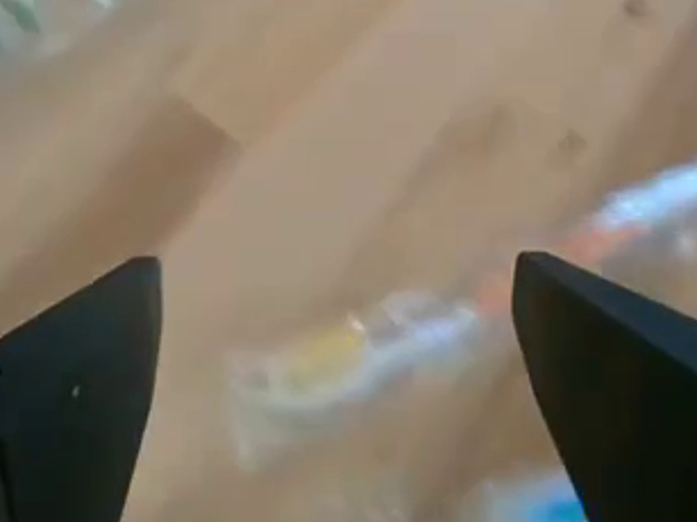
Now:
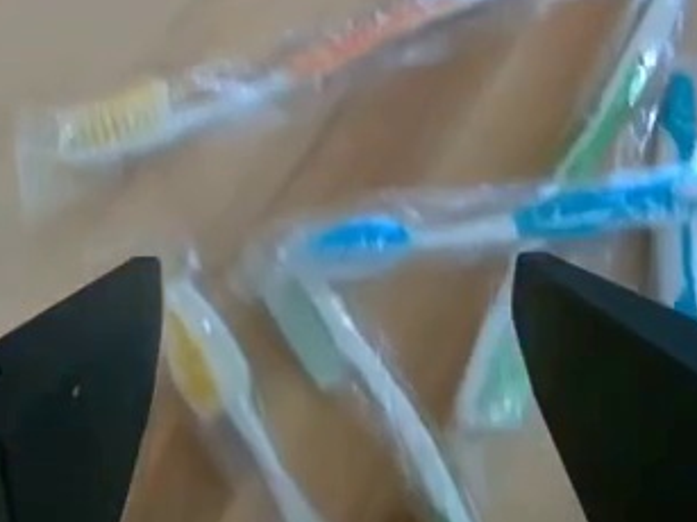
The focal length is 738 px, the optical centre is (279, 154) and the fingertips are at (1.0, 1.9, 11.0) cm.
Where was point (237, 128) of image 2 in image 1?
[433, 368]
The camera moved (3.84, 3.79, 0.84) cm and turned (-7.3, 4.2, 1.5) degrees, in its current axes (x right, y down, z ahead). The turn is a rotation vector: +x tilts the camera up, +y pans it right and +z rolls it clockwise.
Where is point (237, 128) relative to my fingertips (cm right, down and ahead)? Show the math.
Same point in image 1: (433, 368)
Lens distortion: small
With the camera's turn undone = (433, 368) rotated by (7.3, -4.2, -1.5) degrees = (378, 264)
Shift in x = 378 − 237 = 141 px
Pixels from centre = 378 − 279 = 99 px
Depth = (focal length × move right − pixels from centre × move ahead) / shift = (738 × 3.84 − 99 × 0.84) / 141 = (2833.92 − 83.16) / 141 = 2750.76 / 141 = 19.5 cm
Right of the camera = (x − centre x) × depth / focal length = (237 − 279) × 19.5 / 738 = -1.1 cm
Down from the camera = (y − centre y) × depth / focal length = (128 − 154) × 19.5 / 738 = -0.7 cm
From the fingertips = (right, down, depth) − fingertips = (-1.1, -0.7, 19.5) − (1.0, 1.9, 11.0) = (-2.1, -2.6, 8.5) cm
If I closed now, would that point be between the fingertips? no
